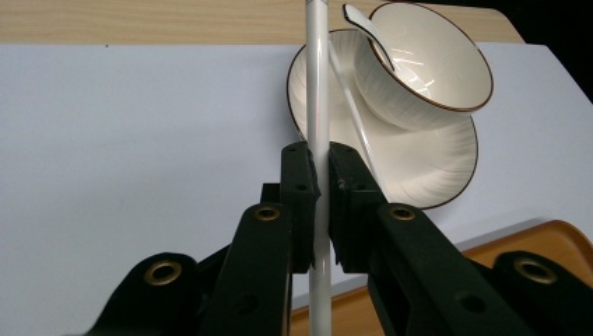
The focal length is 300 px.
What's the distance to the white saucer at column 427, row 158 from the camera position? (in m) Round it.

About 0.27 m.

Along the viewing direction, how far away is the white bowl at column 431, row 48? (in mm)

About 271 mm.

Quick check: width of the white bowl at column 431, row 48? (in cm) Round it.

About 11 cm.

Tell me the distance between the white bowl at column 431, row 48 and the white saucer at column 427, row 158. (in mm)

About 99 mm.

